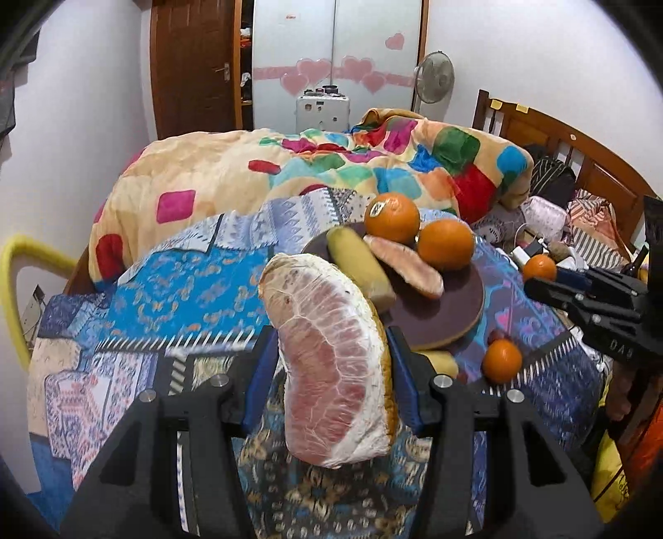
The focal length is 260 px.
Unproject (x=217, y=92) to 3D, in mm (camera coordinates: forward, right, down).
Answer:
(1805, -1087, -1657)

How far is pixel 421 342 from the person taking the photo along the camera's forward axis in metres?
0.19

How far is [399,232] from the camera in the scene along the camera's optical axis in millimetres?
272

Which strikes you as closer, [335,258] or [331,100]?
[335,258]

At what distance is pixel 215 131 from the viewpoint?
2052 mm

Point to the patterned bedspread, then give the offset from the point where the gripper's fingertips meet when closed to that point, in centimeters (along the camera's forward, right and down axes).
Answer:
[166,290], offset (10.8, -18.3, -0.9)

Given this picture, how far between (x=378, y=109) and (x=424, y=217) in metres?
0.73

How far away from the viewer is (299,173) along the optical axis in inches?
19.27

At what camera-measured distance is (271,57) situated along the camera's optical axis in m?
1.37

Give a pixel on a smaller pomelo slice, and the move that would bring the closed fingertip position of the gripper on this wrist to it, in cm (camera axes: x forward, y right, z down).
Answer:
(410, 265), offset (10.7, 7.6, -3.6)

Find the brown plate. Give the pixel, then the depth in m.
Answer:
[456,307], 0.224 m

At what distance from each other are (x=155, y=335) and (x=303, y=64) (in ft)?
6.67

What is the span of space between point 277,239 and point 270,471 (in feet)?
1.17

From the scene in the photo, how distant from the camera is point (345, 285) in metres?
0.12

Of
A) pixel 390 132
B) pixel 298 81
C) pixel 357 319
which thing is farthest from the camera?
pixel 298 81

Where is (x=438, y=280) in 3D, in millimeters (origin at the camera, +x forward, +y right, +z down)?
(223, 99, 12)

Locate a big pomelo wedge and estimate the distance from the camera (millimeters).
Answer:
[332, 357], 104 millimeters

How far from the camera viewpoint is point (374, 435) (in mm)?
88

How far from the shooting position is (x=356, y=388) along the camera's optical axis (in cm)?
9.5

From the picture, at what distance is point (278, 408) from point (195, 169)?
1.966 feet

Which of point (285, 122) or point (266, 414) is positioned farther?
point (285, 122)
